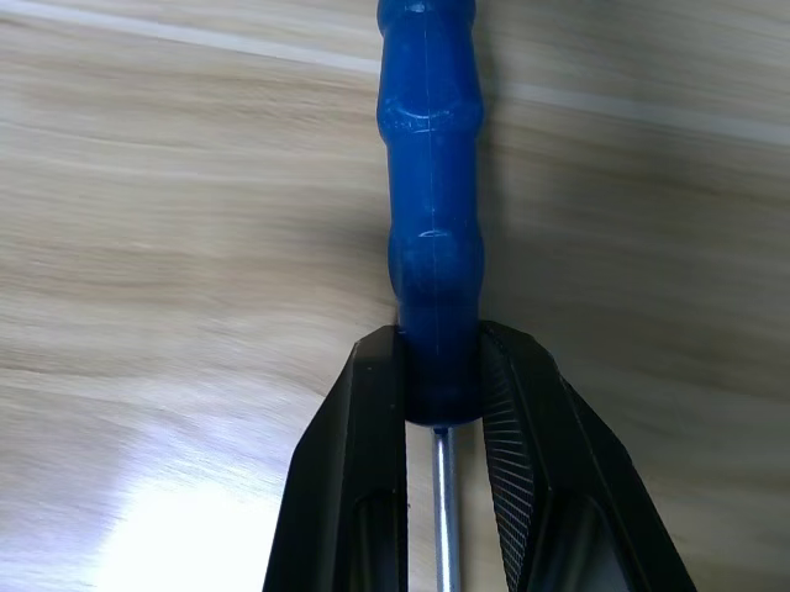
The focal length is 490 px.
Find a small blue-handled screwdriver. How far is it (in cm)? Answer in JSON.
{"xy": [433, 196], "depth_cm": 8.9}
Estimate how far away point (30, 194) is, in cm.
11.4
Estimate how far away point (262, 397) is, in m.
0.112
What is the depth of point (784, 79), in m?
0.121
